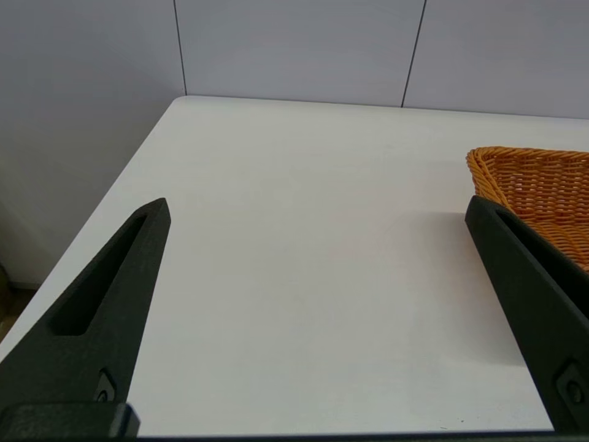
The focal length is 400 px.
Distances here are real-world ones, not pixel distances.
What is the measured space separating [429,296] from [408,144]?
0.317 meters

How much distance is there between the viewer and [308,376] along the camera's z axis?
310 mm

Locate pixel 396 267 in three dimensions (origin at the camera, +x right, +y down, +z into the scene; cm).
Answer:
(10.6, 4.8, 41.0)

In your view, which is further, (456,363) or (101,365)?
(456,363)

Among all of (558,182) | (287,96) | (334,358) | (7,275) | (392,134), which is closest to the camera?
(334,358)

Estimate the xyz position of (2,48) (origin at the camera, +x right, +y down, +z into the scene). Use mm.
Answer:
(-529, -314, 717)

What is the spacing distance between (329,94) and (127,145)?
1.415 ft

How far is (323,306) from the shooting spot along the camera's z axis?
365mm

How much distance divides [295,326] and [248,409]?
83 mm

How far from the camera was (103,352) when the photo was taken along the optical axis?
0.074 metres

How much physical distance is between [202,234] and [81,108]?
529mm

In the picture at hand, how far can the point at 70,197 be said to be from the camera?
0.927 meters

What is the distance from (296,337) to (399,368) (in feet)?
0.288

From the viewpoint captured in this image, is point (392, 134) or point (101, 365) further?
point (392, 134)

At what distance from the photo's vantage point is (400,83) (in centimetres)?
71.8

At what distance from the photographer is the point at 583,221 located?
460 millimetres

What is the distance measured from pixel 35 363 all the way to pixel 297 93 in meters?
0.717

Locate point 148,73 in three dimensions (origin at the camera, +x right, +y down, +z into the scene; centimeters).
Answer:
(-26.7, -27.0, 72.6)

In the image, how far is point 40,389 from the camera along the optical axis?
2.48 inches

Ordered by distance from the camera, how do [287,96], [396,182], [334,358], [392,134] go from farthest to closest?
[287,96] > [392,134] > [396,182] > [334,358]

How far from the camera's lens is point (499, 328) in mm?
356

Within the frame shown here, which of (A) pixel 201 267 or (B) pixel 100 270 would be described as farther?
(A) pixel 201 267

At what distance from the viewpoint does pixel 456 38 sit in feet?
2.184
